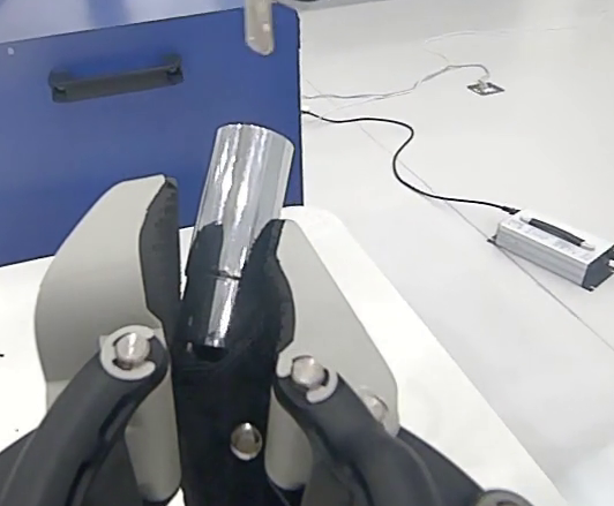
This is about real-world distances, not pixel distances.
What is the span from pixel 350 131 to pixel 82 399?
2260mm

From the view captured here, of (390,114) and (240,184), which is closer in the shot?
(240,184)

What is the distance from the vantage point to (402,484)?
3.00 inches

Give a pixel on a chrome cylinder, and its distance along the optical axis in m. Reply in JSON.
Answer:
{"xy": [231, 218], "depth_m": 0.120}

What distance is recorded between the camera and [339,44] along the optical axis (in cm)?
320.3

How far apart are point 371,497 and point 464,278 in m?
1.50

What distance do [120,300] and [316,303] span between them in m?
0.04

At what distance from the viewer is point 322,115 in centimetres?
241.2

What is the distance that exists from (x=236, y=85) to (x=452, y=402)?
39.1 centimetres

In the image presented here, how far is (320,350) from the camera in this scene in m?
0.10

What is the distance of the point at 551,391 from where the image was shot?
1216mm

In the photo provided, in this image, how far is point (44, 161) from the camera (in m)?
0.58

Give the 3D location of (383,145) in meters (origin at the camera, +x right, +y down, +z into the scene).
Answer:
(0.291, -0.411, 2.167)

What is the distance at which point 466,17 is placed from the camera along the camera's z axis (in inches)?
137.14

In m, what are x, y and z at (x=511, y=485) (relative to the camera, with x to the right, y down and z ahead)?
(0.128, 0.146, 0.367)

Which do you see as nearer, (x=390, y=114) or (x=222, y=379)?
(x=222, y=379)

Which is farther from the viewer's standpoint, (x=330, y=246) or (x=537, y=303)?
(x=537, y=303)

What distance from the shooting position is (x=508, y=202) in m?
1.82
